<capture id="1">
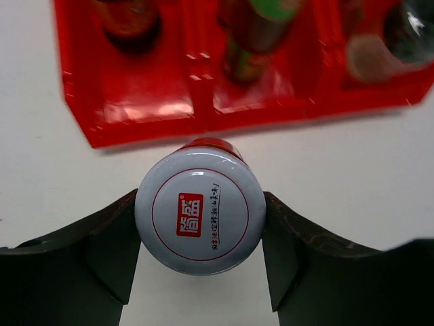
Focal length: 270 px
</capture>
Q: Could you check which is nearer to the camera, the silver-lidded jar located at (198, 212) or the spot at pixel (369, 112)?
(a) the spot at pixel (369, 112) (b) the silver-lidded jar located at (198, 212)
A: (b)
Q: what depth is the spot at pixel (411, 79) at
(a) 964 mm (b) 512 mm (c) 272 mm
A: (c)
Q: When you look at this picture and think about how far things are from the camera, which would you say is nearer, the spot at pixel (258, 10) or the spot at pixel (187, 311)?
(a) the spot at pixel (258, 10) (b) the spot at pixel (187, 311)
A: (a)
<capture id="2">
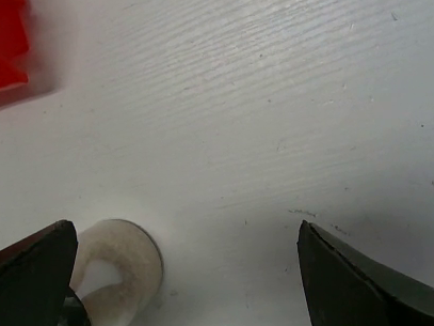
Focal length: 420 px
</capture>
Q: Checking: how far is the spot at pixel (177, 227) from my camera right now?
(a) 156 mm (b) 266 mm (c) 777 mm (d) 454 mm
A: (b)
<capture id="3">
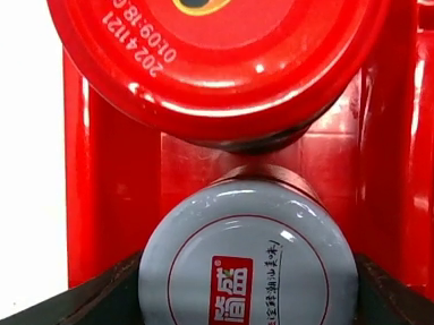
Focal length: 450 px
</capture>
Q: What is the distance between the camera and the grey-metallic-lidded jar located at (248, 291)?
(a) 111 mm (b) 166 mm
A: (a)
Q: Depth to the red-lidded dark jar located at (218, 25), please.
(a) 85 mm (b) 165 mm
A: (a)
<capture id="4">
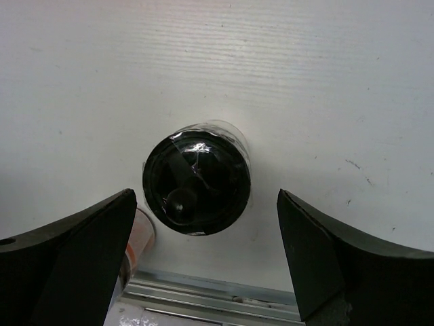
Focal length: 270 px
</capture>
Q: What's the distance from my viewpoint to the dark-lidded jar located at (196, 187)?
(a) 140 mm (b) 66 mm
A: (a)
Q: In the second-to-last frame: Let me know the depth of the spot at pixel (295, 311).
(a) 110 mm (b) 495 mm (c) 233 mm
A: (a)
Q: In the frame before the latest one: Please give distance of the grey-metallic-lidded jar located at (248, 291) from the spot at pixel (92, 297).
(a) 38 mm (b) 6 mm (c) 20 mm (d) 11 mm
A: (a)
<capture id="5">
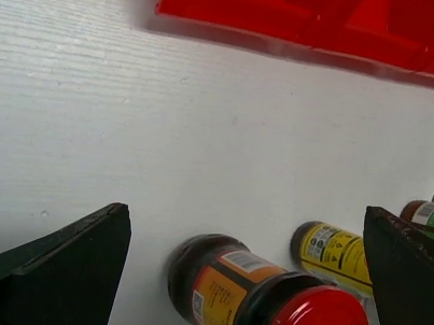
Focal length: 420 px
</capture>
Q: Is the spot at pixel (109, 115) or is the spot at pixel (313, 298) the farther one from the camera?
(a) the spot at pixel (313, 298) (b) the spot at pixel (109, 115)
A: (b)
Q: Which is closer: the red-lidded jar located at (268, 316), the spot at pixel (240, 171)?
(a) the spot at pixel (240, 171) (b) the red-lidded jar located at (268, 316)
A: (b)
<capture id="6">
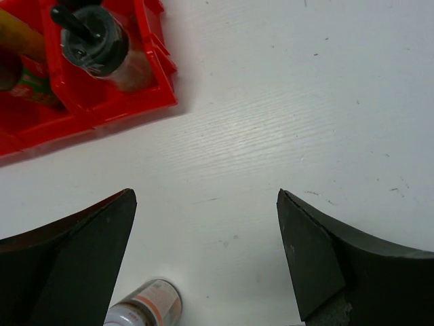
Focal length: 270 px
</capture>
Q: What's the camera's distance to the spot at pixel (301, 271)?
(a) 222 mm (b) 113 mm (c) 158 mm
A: (b)
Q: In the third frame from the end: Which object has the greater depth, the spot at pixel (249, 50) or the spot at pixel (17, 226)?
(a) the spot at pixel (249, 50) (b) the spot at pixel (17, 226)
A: (b)
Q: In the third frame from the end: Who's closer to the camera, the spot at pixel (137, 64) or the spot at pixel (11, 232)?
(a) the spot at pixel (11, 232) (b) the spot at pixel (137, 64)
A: (b)
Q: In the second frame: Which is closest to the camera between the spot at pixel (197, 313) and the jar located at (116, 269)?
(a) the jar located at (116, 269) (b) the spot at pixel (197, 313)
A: (a)
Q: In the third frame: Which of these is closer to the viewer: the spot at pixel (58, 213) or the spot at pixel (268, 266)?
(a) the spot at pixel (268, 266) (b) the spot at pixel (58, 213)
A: (a)
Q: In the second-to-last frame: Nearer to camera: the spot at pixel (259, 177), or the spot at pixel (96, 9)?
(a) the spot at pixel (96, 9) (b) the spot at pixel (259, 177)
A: (a)
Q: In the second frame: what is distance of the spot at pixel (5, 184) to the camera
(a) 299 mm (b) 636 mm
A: (a)
